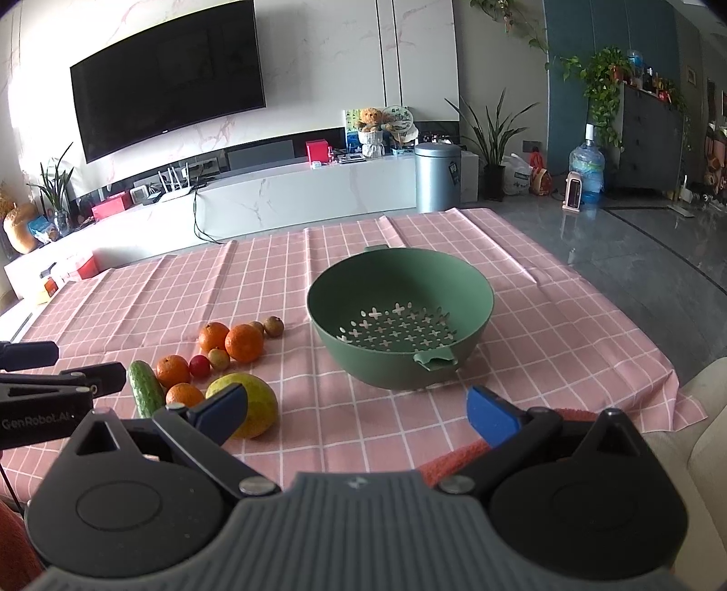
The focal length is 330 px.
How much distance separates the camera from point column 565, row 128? ~199.6 cm
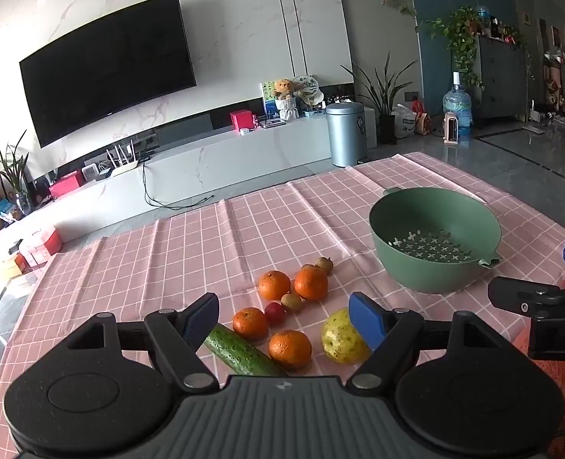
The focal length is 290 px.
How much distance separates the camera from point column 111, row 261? ~55.4 cm
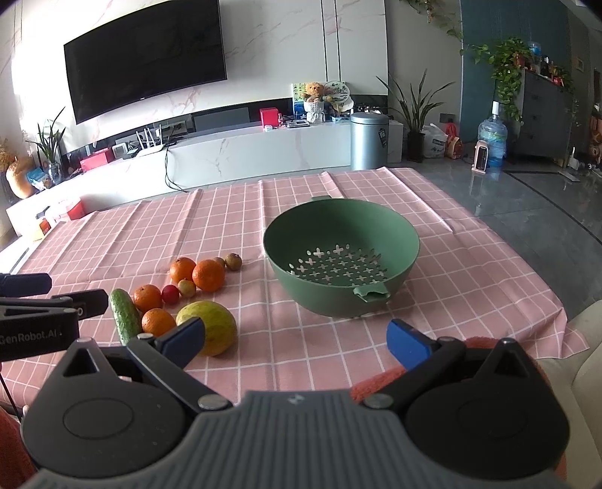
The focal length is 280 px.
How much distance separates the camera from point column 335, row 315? ~31.7 cm
